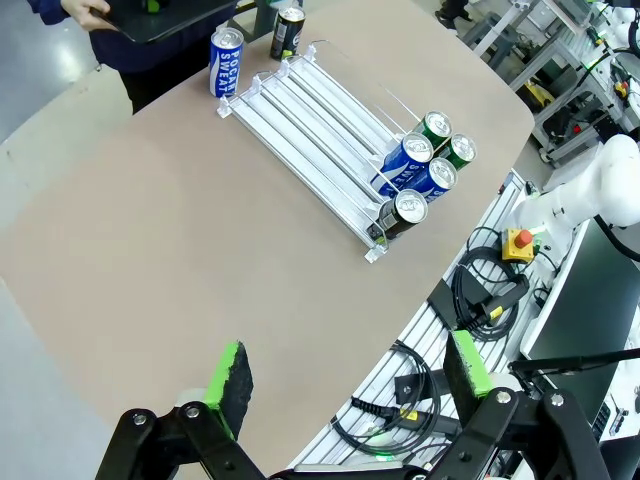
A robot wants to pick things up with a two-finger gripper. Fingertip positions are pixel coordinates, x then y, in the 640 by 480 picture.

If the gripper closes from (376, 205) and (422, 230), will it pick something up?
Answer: Yes

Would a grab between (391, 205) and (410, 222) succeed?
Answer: No

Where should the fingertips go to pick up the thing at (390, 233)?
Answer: [[377, 197], [423, 229]]

